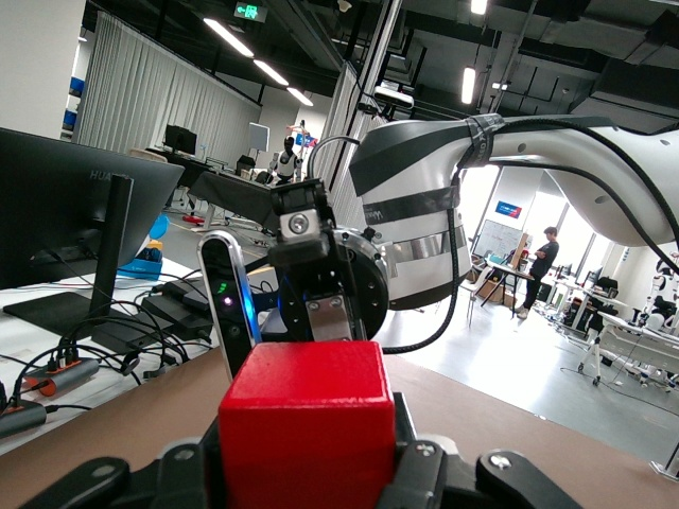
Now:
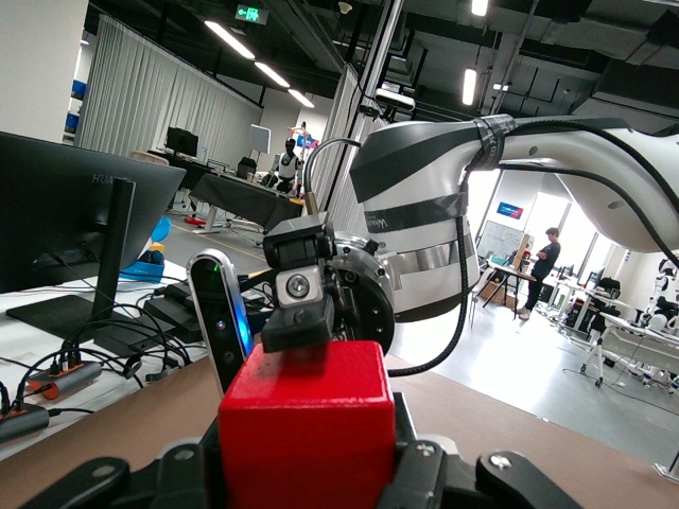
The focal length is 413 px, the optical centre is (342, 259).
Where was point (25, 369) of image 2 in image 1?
[22, 366]
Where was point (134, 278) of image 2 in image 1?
[132, 275]
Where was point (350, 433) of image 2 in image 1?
moved
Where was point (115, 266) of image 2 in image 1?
[113, 263]
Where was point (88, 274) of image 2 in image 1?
[86, 271]
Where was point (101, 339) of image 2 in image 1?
[98, 336]
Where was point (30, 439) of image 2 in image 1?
[27, 435]
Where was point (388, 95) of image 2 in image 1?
[387, 93]
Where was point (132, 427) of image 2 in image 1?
[129, 424]
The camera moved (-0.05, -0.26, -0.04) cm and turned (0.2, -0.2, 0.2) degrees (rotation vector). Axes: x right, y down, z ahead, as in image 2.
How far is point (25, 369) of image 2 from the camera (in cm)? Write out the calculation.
In image 1: (22, 366)
Lens distortion: small
Corrected for the turn = (22, 366) rotated by (-0.2, 0.2, -0.2) degrees = (24, 368)
Disparity in x = 24 - 25 = -1 px, too small to triangulate
Depth ≈ 69.5 cm
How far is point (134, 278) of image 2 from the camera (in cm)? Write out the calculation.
In image 1: (132, 275)
Lens distortion: small
Corrected for the turn = (132, 275) rotated by (-0.2, 0.2, -0.2) degrees = (134, 277)
Disparity in y = 277 - 278 = -1 px, too small to triangulate
Depth ≈ 123.7 cm
